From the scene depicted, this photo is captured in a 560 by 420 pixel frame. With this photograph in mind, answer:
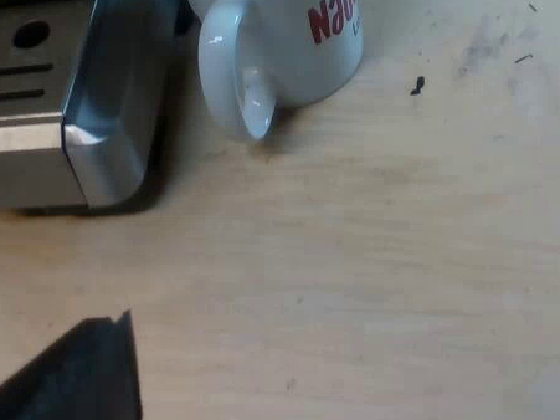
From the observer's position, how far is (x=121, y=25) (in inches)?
14.67

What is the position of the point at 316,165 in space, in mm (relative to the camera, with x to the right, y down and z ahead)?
(17, -21, 367)

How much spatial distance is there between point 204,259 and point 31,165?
0.087m

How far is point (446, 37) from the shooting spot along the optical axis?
39.4 centimetres

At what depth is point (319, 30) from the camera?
0.352 metres

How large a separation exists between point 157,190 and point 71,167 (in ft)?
0.157

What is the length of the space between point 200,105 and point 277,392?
166 mm

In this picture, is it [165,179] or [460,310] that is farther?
[165,179]

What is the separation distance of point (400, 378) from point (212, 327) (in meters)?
0.084

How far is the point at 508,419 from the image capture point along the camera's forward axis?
0.283 metres

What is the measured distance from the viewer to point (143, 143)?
363 mm

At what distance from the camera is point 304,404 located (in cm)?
30.4

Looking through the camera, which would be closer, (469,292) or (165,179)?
(469,292)

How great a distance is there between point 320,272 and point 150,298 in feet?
0.255

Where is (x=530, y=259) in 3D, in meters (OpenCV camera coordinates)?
(0.106, 0.021, 0.315)

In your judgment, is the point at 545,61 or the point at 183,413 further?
the point at 545,61

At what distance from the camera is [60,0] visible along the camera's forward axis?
15.23 inches

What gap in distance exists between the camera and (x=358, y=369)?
0.307 m

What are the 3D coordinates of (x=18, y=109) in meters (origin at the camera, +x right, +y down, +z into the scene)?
(-0.116, -0.045, 0.348)

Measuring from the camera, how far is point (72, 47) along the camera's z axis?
365mm

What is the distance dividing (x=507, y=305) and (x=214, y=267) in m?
0.130
